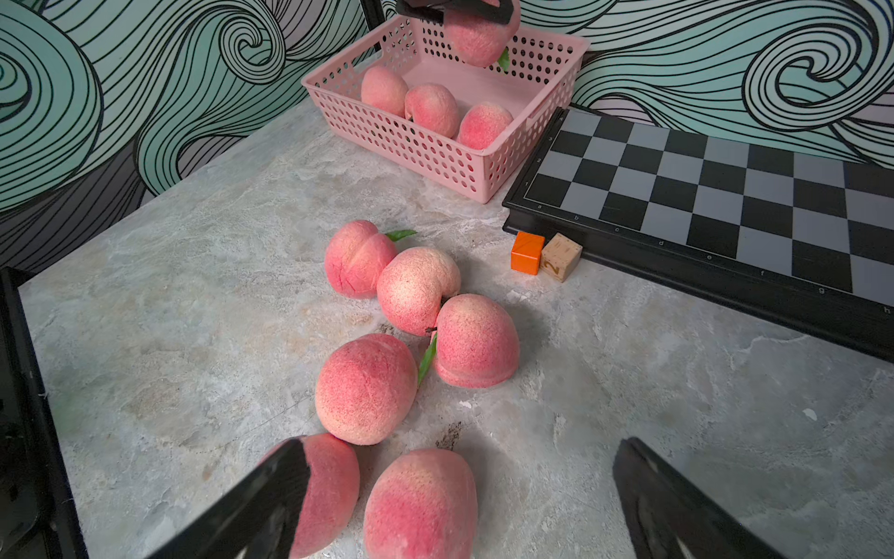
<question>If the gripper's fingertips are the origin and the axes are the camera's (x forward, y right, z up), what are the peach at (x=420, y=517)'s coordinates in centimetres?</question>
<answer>(9.6, -2.2, -8.6)</answer>
